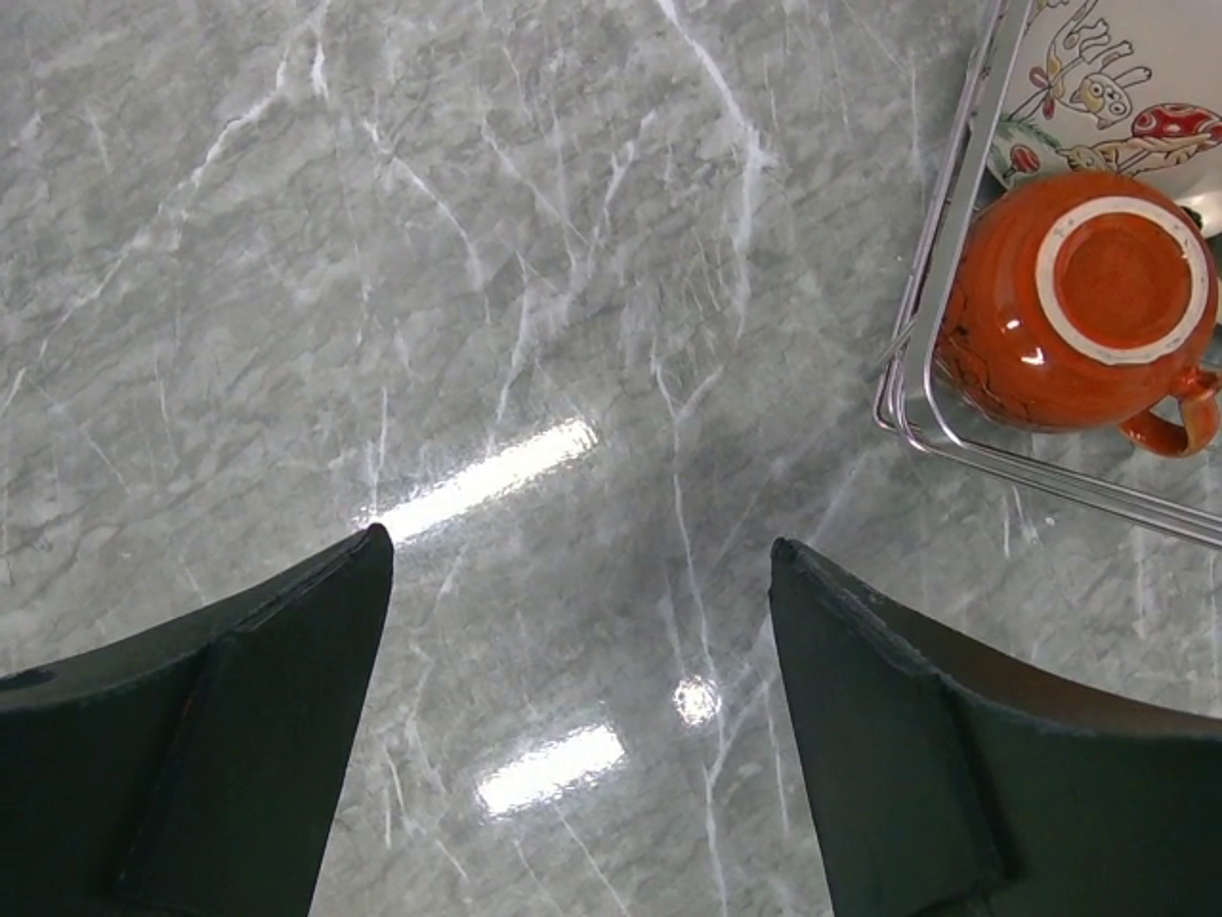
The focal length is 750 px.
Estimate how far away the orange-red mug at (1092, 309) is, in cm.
22.1
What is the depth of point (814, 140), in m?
0.303
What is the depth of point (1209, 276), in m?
0.217
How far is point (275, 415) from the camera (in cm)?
30.4
